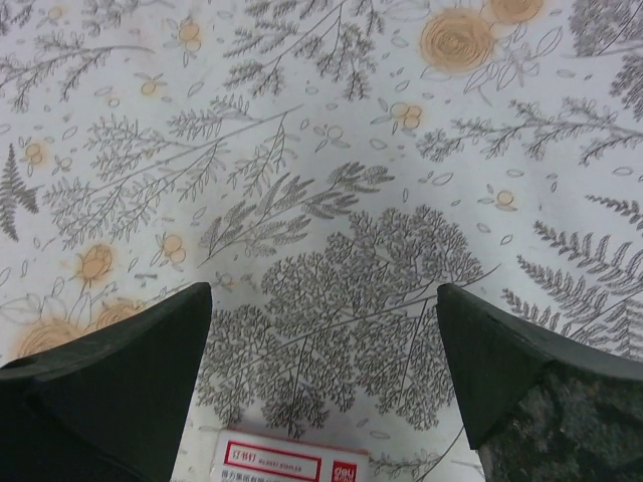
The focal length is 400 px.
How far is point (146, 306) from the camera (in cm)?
20.6
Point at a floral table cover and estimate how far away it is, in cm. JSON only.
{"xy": [329, 160], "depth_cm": 21.1}
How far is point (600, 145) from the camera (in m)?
0.197
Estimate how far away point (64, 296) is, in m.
0.212
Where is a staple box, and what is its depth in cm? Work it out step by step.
Pixel: (246, 457)
Edges: (214, 455), (367, 455)
Size in pixels = 367 − 214 = 153 px
Real size ≈ 7.0 cm
Depth = focal length × real size ÷ size in pixels = 400 × 7.0 ÷ 153 = 18.3 cm
